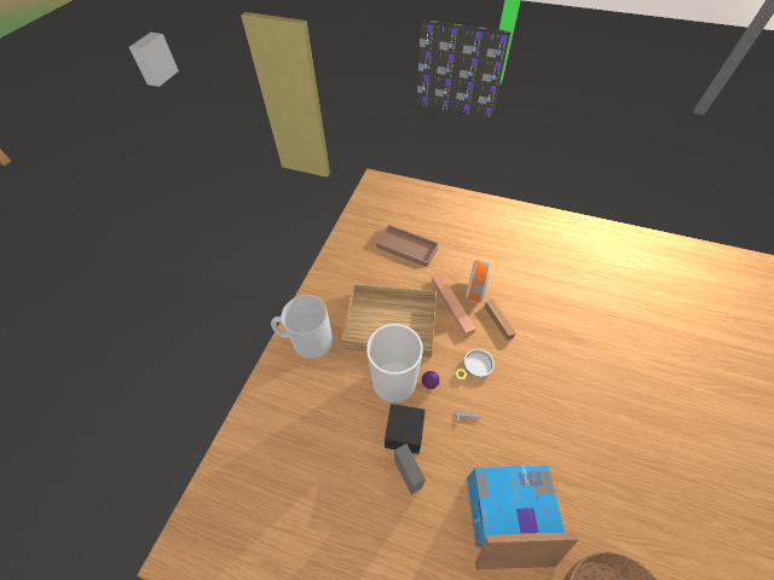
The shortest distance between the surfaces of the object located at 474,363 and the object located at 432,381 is 56 millimetres.
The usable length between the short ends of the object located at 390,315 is 169 millimetres.
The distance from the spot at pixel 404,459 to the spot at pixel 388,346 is 192 millimetres.
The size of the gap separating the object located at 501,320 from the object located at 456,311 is 50 millimetres.
